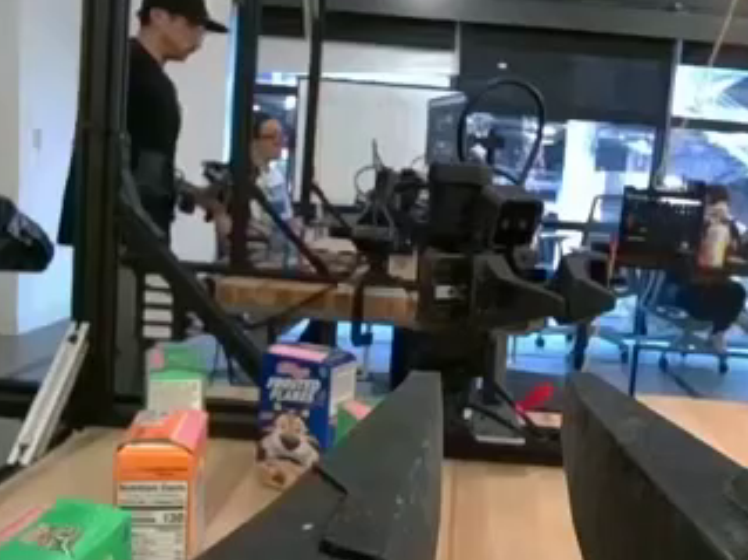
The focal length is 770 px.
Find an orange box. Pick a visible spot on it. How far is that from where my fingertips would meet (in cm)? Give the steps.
Where the fingertips would meet: pixel (521, 415), depth ≈ 10.9 cm
Orange box: pixel (160, 453), depth ≈ 41.3 cm
Forward = object depth - fingertip depth = 41.3 - 10.9 = 30.4 cm
Right of the fingertips ≈ -16.6 cm
Down from the fingertips ≈ 7.3 cm
Distance = √(forward² + right² + down²) = √(30.4² + (-16.6)² + 7.3²) = 35.4 cm
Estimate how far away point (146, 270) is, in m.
0.798
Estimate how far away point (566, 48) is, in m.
4.573
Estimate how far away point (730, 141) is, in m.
4.612
